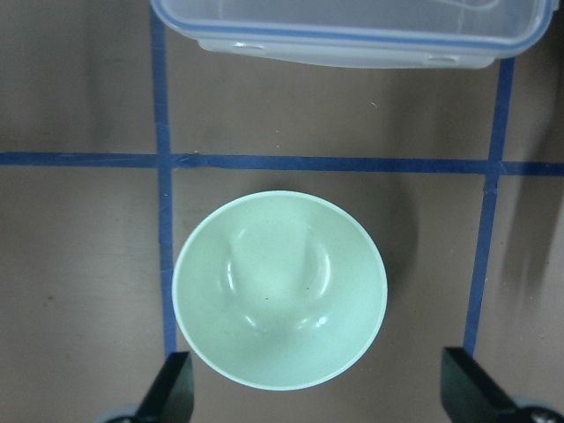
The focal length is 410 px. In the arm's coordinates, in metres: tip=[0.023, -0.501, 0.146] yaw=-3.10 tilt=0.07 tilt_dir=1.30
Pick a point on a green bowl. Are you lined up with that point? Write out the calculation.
Green bowl: at (280, 289)
Spot straight below the gripper: (305, 258)
Error right in the image ≈ -0.018 m
Error up in the image ≈ -0.025 m
Image right, in the arm's axes = (cos(yaw), sin(yaw)) = (cos(-3.10), sin(-3.10)) = (-0.999, -0.042)
Image up, in the arm's axes = (-sin(yaw), cos(yaw)) = (0.042, -0.999)
Move = error right · image right + error up · image up = -0.018 · (-0.999, -0.042) + (-0.025) · (0.042, -0.999) = (0.017, 0.026) m
Target = tip + move = (0.023, -0.501) + (0.017, 0.026) = (0.040, -0.475) m
Distance to move = √(0.017² + 0.026²) = 0.031 m
Lined up (within 0.02 m)? 0.031 ≥ 0.02, so no
